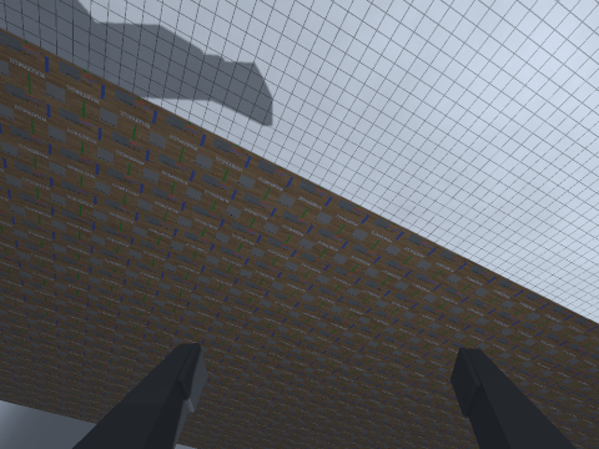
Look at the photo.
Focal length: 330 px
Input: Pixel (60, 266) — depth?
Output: 1.89 metres
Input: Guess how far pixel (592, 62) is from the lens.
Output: 0.19 metres
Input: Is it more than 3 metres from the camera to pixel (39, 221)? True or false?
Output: false
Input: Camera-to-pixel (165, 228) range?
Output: 1.58 metres
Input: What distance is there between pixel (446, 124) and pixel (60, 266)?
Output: 2.17 metres
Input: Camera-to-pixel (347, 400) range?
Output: 2.50 metres
